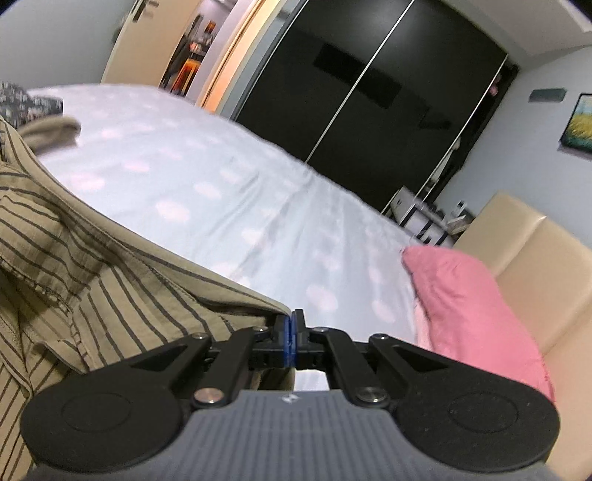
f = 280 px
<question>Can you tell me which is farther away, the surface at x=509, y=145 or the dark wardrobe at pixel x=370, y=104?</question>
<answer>dark wardrobe at pixel x=370, y=104</answer>
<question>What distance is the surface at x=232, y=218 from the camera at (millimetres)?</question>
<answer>602</answer>
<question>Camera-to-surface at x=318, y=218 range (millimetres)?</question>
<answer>877</answer>
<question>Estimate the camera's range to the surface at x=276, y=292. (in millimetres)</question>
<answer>491</answer>
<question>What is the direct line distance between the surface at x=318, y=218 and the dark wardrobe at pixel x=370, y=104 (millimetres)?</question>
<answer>1648</answer>
